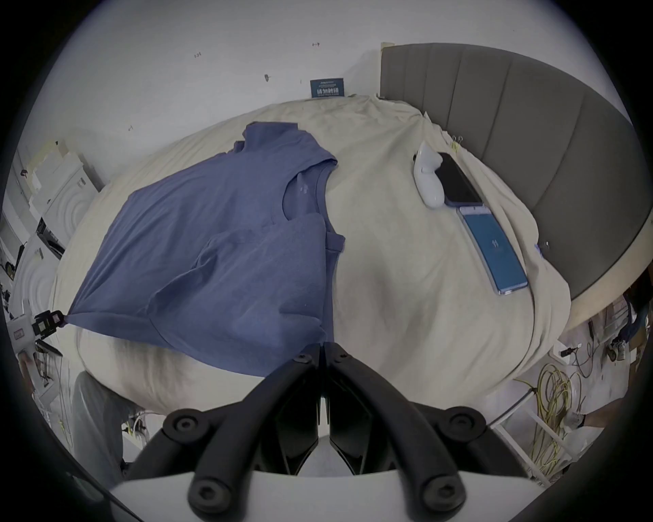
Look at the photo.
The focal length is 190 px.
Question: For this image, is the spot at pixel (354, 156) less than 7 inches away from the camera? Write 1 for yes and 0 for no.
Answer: 0

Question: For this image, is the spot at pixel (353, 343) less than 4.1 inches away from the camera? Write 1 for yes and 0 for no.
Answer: 0

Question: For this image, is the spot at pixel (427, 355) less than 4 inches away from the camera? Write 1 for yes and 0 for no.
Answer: 0

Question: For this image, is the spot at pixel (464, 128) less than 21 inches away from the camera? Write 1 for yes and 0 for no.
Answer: 1

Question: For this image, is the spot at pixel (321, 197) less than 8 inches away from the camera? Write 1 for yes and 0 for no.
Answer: 0

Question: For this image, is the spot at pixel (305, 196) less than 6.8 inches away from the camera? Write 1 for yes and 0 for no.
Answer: 0

